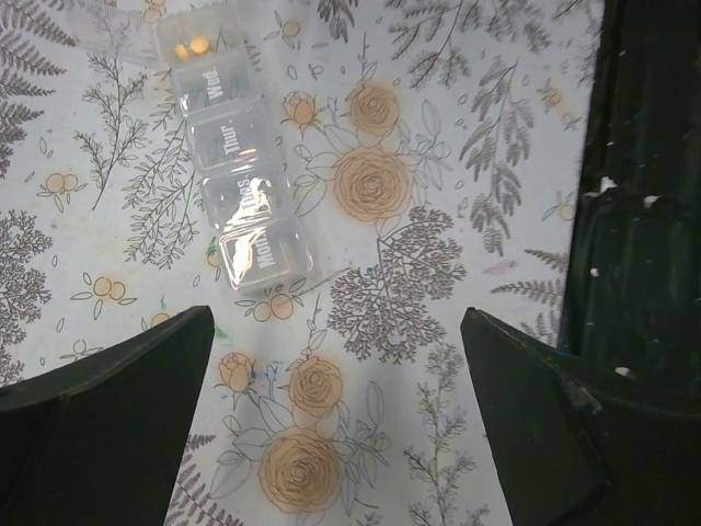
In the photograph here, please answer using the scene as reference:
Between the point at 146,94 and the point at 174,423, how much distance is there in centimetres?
18.3

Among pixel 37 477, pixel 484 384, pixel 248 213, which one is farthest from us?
pixel 248 213

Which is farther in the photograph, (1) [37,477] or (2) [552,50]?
(2) [552,50]

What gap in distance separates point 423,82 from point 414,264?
9.9cm

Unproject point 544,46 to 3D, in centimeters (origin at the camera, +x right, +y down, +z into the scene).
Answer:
(11.2, -12.1, 23.4)

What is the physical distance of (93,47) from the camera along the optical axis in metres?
0.230

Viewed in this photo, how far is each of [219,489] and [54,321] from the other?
0.117 metres

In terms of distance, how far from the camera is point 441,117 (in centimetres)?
22.8

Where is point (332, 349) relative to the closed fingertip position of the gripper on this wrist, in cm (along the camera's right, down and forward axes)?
(-0.3, 2.3, 6.3)

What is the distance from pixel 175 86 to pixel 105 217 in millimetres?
76

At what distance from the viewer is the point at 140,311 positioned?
0.214 meters

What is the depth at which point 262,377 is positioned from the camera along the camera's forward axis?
0.211 metres

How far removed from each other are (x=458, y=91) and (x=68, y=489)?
233mm

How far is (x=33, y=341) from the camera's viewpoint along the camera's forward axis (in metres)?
0.211

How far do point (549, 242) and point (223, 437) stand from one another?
7.50 inches

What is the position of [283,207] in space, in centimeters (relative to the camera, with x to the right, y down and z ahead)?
(-2.7, -2.7, 19.8)

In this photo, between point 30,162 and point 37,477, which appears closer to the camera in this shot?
point 37,477

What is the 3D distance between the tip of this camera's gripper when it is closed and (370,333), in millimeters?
68

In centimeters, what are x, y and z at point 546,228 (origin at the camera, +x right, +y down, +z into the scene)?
(10.6, -2.0, 22.2)

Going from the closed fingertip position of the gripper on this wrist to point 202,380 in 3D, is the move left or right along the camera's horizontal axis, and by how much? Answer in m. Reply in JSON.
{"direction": "left", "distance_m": 0.045}

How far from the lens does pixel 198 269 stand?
0.217 metres

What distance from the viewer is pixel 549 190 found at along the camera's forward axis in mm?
224

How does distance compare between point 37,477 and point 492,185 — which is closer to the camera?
point 37,477

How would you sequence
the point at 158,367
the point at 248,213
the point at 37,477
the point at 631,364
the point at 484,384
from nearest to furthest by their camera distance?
1. the point at 37,477
2. the point at 158,367
3. the point at 484,384
4. the point at 248,213
5. the point at 631,364

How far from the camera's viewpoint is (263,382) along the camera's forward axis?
21.0 cm

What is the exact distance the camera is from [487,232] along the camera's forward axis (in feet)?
0.726

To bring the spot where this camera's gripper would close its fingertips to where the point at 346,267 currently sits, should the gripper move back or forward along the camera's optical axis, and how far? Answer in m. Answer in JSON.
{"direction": "forward", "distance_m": 0.068}
